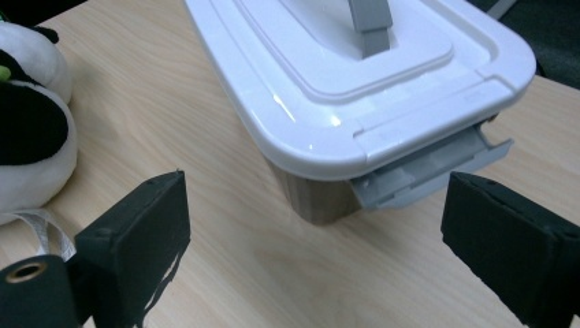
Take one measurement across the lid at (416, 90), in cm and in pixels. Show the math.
Actual size ≈ 15.5 cm
Opposite edges: (227, 90), (521, 90)
Apparent size = 521 − 227 = 294 px
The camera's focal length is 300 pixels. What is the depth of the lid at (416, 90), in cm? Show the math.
Depth = focal length × actual size ÷ apparent size = 300 × 15.5 ÷ 294 = 15.8 cm
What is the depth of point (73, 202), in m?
0.280
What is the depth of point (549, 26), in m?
1.427
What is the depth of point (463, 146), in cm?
16.8
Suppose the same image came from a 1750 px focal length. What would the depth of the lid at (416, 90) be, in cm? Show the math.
Depth = focal length × actual size ÷ apparent size = 1750 × 15.5 ÷ 294 = 92.3 cm
